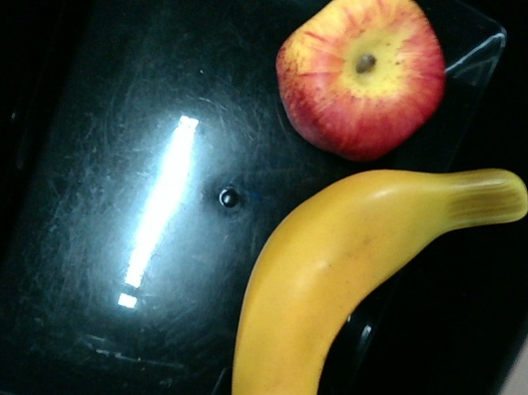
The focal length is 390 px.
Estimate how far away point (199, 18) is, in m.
0.201
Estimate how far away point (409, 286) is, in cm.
21.0
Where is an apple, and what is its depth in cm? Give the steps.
Position in the image: (362, 67)
Endpoints: (297, 129), (427, 21)
Size in the image = sqrt((427 - 297)^2 + (129 - 21)^2) = 169 px
Physical size: about 7.2 cm
Distance from the camera = focal length * physical size / size in the image = 390 * 7.2 / 169 = 16.6 cm
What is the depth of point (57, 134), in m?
0.202
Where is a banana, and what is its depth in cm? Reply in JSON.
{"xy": [353, 233], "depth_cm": 12.3}
